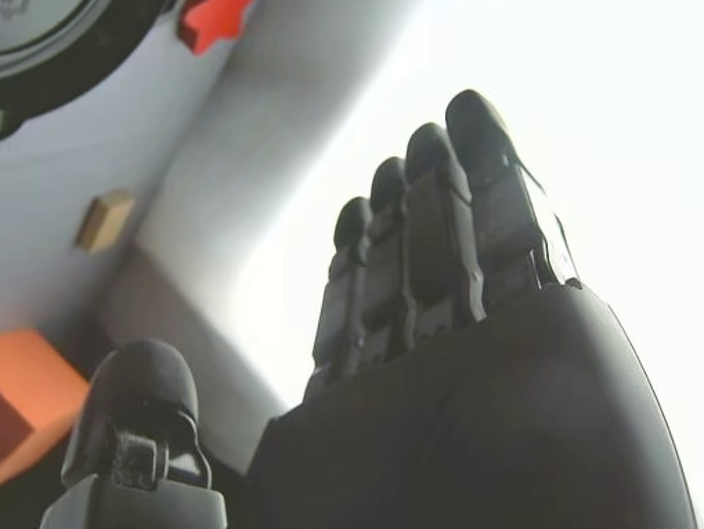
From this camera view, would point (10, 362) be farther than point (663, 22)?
Yes

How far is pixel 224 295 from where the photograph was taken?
1.590 feet

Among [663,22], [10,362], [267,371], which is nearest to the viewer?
[663,22]

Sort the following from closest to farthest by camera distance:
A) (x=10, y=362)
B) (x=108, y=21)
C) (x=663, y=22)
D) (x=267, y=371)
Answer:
(x=108, y=21) < (x=663, y=22) < (x=10, y=362) < (x=267, y=371)

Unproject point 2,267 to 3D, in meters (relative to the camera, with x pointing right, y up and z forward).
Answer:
(-0.261, -0.003, 0.341)

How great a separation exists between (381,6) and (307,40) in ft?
0.198

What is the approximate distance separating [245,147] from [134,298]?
0.232 meters

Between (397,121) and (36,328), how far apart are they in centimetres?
40.3

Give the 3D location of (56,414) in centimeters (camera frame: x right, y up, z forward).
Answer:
(-25.8, -13.1, 39.2)

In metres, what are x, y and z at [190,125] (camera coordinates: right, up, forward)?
(-0.140, 0.120, 0.403)

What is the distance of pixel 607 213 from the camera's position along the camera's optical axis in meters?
0.363

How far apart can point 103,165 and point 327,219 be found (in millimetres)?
183

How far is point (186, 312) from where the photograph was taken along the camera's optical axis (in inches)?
19.87

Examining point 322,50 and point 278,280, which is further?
point 278,280

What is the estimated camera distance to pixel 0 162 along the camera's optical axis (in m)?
0.269

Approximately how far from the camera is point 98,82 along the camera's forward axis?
0.816ft

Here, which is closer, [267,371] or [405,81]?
[405,81]

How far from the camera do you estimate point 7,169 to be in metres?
0.277

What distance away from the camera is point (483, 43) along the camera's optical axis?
1.113 feet

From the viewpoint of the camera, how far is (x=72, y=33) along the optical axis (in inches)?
9.11

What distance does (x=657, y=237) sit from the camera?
1.181ft

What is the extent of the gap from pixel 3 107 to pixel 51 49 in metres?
0.038

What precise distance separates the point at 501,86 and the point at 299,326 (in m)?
0.291
